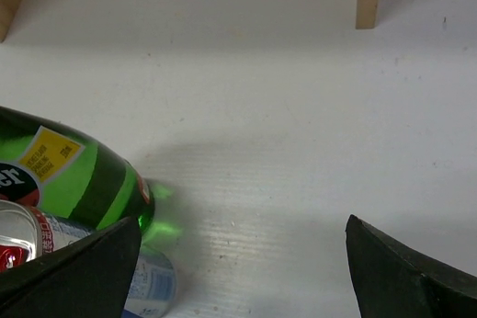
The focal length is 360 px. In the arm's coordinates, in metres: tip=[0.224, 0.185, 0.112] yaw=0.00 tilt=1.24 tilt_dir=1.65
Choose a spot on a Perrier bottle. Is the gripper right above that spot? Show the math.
Perrier bottle: pixel (12, 155)
Where the gripper would land: (284, 264)
Gap right in the picture ≈ -0.107 m
Gap up in the picture ≈ 0.035 m
Picture right, in the arm's axes = (cos(yaw), sin(yaw)) = (cos(0.00), sin(0.00)) = (1.000, 0.000)
Picture up, in the arm's axes = (-sin(yaw), cos(yaw)) = (0.000, 1.000)
Move = gap right * picture right + gap up * picture up = -0.107 * (1.000, 0.000) + 0.035 * (0.000, 1.000) = (-0.107, 0.035) m
Target = tip + move = (0.224, 0.185) + (-0.107, 0.035) = (0.117, 0.220) m
Length of the move = sqrt((-0.107)^2 + 0.035^2) = 0.113 m
Lined up (within 0.02 m)? 0.113 >= 0.02, so no
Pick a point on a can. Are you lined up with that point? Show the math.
Can: pixel (0, 235)
Where the gripper would land: (284, 264)
Gap right in the picture ≈ -0.094 m
Gap up in the picture ≈ -0.005 m (as if seen from straight overhead; perspective puts the point's pixel above the landing spot)
Picture right, in the arm's axes = (cos(yaw), sin(yaw)) = (cos(0.00), sin(0.00)) = (1.000, 0.000)
Picture up, in the arm's axes = (-sin(yaw), cos(yaw)) = (0.000, 1.000)
Move = gap right * picture right + gap up * picture up = -0.094 * (1.000, 0.000) + (-0.005) * (0.000, 1.000) = (-0.094, -0.005) m
Target = tip + move = (0.224, 0.185) + (-0.094, -0.005) = (0.130, 0.180) m
Length of the move = sqrt((-0.094)^2 + (-0.005)^2) = 0.094 m
Lined up (within 0.02 m)? 0.094 >= 0.02, so no
